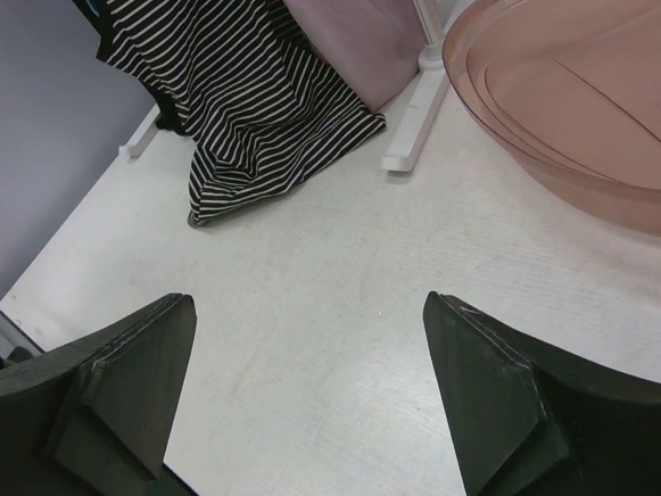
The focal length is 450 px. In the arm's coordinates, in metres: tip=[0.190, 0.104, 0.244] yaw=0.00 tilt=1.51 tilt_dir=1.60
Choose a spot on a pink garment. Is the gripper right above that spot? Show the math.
Pink garment: pixel (353, 9)
Going straight down, the gripper lands at: (454, 439)
Gap right in the image ≈ -0.006 m
Gap up in the image ≈ 0.412 m
Image right, in the arm's axes = (cos(yaw), sin(yaw)) = (cos(0.00), sin(0.00)) = (1.000, 0.000)
Image up, in the arm's axes = (-sin(yaw), cos(yaw)) = (0.000, 1.000)
Move = gap right · image right + gap up · image up = -0.006 · (1.000, 0.000) + 0.412 · (0.000, 1.000) = (-0.006, 0.412) m
Goal = tip + move = (0.190, 0.104) + (-0.006, 0.412) = (0.184, 0.516) m
Distance to move = √((-0.006)² + 0.412²) = 0.412 m
Lined up (within 0.02 m)? 0.412 ≥ 0.02, so no
